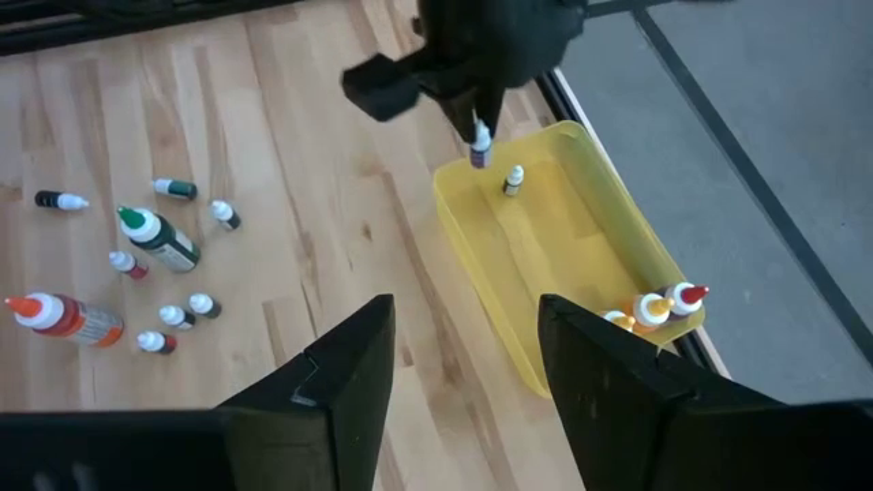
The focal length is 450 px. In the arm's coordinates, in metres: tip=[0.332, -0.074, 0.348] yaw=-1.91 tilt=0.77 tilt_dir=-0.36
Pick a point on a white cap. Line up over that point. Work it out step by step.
White cap: pixel (480, 134)
Spot straight below the gripper: (436, 406)
Offset right in the picture ~ 0.032 m
Offset up in the picture ~ 0.202 m
Picture right, in the arm's axes = (cos(yaw), sin(yaw)) = (cos(-1.91), sin(-1.91)) = (-0.333, -0.943)
Picture up, in the arm's axes = (-sin(yaw), cos(yaw)) = (0.943, -0.333)
Move = offset right * picture right + offset up * picture up = 0.032 * (-0.333, -0.943) + 0.202 * (0.943, -0.333) = (0.180, -0.097) m
Goal = tip + move = (0.332, -0.074) + (0.180, -0.097) = (0.512, -0.171) m
Distance to move = sqrt(0.180**2 + (-0.097)**2) = 0.204 m
Lined up to begin with (within 0.02 m)? 0.204 >= 0.02, so no
